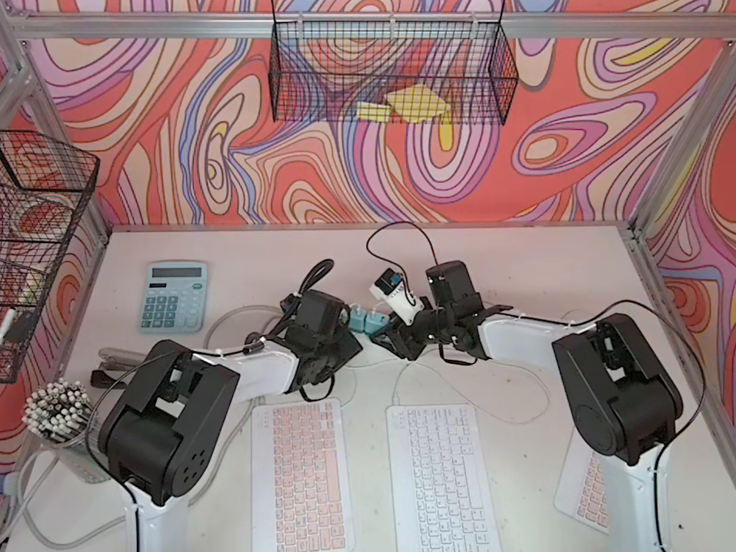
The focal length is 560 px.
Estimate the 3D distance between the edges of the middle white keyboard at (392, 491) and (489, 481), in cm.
15.3
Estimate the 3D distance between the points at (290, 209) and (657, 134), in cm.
75.4
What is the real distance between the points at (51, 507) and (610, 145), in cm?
118.3
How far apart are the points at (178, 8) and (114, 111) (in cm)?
24.5
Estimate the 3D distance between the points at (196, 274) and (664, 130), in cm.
95.6
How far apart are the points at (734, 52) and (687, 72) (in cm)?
7.3
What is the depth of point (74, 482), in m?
0.88
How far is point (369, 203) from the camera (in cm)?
123.3
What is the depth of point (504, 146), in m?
1.13
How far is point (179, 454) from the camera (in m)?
0.51
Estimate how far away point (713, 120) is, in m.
1.03
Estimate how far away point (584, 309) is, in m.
1.09
